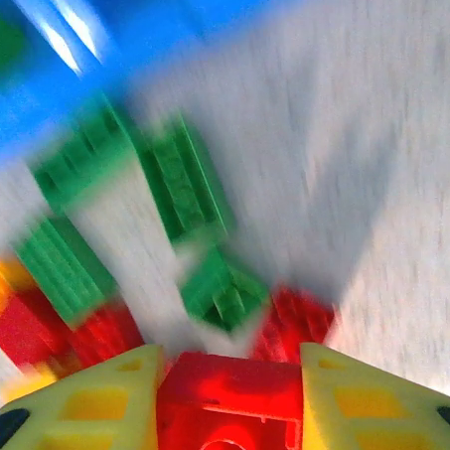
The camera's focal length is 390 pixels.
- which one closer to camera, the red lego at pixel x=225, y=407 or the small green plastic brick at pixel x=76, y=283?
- The red lego
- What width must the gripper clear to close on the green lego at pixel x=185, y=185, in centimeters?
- Roughly 3.4cm
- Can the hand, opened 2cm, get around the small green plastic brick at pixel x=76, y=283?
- No
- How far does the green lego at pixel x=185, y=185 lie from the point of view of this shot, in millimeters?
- Roughly 199mm
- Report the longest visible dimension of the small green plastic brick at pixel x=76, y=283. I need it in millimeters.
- Roughly 61mm
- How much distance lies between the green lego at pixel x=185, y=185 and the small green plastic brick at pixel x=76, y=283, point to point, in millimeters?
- Roughly 85mm
